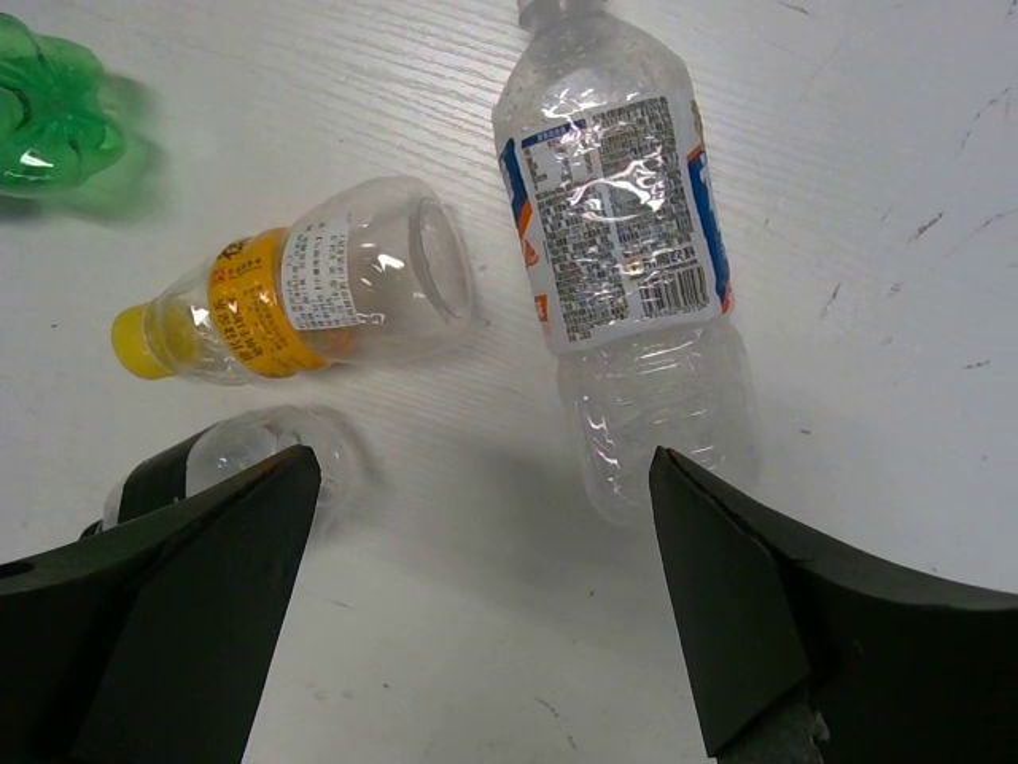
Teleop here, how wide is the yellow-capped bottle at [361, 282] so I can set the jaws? I'd put it at 2.1in.
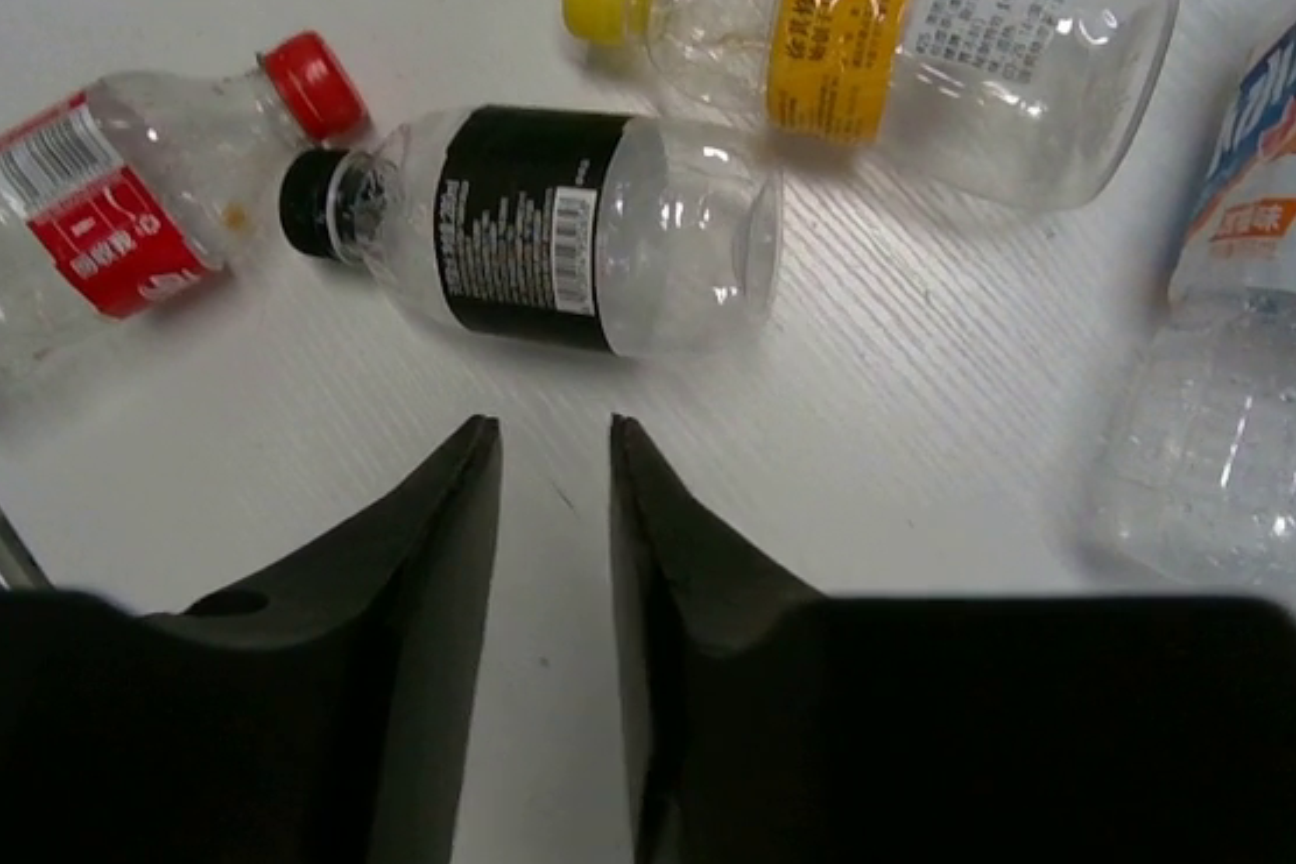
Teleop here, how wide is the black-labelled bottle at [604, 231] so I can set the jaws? I'd put it at 2.2in.
